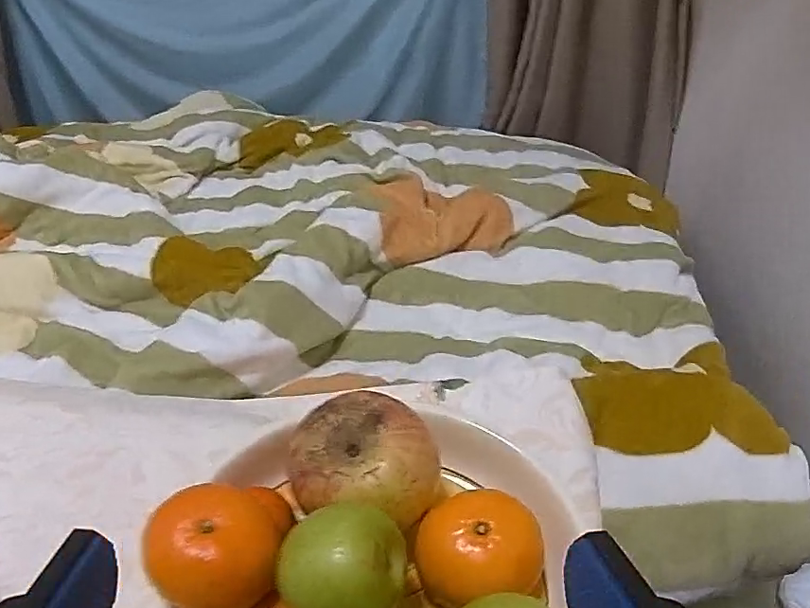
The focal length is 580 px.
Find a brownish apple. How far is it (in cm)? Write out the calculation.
Location: (363, 449)
Edge pixels: (290, 443), (440, 468)
Span in pixels = √((440 − 290)² + (468 − 443)²) = 152 px
Actual span ≈ 6.9 cm
Depth = focal length × actual span / span in pixels = 580 × 6.9 / 152 = 26.3 cm
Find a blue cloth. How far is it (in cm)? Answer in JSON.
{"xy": [332, 0], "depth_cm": 119.6}
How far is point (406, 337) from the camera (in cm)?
69.1
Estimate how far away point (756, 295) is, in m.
0.759
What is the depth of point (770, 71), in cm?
63.6
